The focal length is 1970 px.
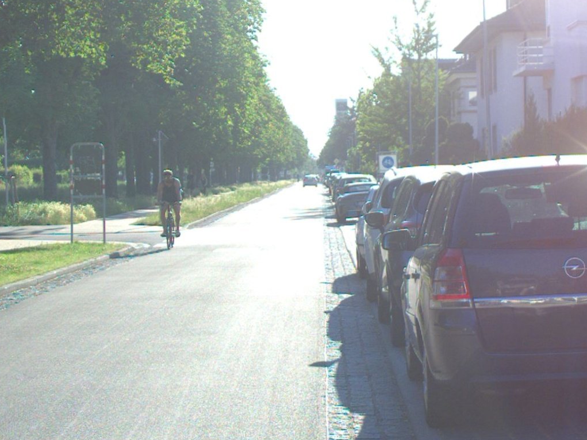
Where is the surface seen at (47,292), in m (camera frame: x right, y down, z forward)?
(-3.36, 0.99, 26.84)

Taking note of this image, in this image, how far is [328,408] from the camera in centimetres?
1348

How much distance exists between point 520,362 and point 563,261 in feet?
2.06

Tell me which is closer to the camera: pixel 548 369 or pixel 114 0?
pixel 548 369

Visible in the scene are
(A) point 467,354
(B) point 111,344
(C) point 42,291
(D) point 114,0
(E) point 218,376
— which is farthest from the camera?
(D) point 114,0

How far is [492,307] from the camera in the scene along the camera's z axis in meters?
11.4

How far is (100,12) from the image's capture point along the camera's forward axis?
40828 mm

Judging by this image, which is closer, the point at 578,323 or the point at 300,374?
the point at 578,323

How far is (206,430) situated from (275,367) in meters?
3.85

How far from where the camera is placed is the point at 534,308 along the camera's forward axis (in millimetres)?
11331

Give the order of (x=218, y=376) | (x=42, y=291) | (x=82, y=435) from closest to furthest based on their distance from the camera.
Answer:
(x=82, y=435), (x=218, y=376), (x=42, y=291)

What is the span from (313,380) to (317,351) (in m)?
2.33

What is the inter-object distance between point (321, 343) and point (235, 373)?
2.94 metres

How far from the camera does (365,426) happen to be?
41.3 feet

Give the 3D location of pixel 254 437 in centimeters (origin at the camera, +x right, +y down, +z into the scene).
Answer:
(-24, 132, 1202)

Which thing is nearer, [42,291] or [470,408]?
[470,408]

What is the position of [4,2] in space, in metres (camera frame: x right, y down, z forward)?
(-6.29, -4.71, 42.73)

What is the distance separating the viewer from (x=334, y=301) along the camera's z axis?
79.2 ft

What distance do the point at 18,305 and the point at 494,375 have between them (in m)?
13.9

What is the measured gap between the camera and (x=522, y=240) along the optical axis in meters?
11.4

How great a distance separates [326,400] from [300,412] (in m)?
0.65

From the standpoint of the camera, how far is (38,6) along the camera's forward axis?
40.8 m

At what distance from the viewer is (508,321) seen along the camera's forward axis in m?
11.4
